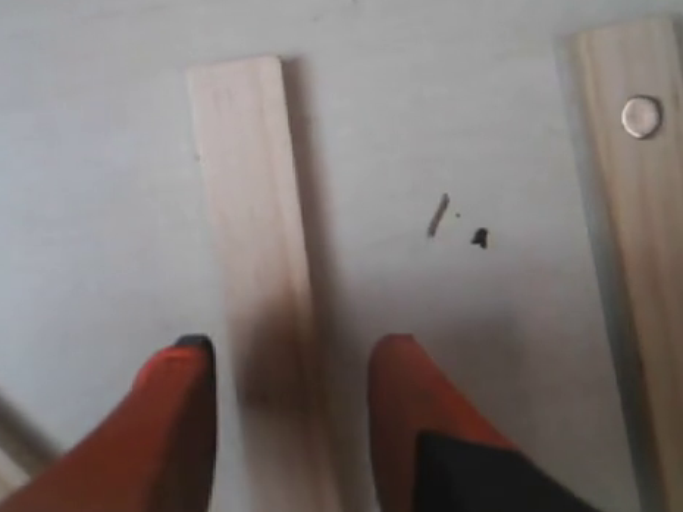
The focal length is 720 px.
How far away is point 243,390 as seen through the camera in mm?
140

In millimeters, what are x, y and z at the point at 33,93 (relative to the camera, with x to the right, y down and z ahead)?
(-59, -31, 134)

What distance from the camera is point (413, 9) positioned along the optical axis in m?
0.137

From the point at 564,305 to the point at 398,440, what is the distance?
0.058 meters

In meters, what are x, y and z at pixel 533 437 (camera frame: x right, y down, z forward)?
(0.037, 0.035, 0.149)

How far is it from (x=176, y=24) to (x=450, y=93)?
0.054 m

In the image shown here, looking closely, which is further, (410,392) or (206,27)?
(206,27)

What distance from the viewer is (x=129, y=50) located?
0.134 meters

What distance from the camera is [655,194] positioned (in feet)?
0.466

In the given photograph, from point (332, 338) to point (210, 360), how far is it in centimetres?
3.8

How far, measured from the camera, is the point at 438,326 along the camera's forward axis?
145 mm

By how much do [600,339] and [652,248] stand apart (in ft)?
0.066

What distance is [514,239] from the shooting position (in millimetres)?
144

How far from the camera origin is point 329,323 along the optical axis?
0.144 meters

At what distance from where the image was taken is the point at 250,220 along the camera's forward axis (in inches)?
5.43

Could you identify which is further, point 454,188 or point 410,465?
point 454,188

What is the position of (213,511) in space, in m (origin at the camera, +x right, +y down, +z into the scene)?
(-0.026, 0.051, 0.148)

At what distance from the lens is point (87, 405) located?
14.3 cm

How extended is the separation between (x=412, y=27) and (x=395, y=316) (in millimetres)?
56

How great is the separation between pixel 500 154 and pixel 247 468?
0.078 meters
